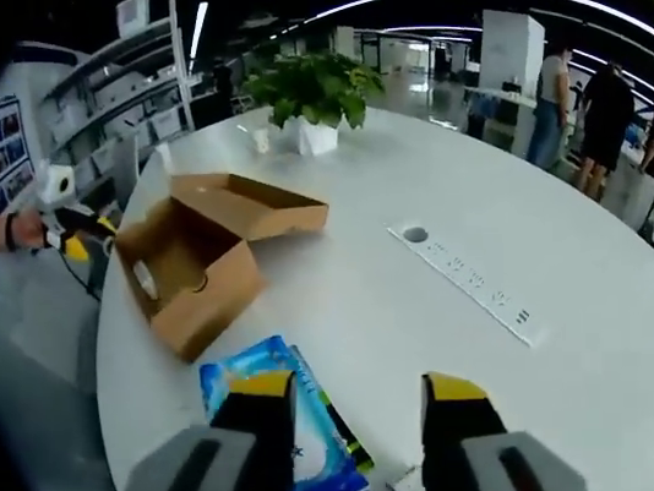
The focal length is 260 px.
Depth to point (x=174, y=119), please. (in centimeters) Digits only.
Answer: 181.4
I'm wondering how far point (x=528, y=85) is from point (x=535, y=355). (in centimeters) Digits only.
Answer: 550.7
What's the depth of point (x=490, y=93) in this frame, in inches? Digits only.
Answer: 94.2
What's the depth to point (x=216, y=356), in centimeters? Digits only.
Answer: 28.1
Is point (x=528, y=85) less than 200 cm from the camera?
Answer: No.
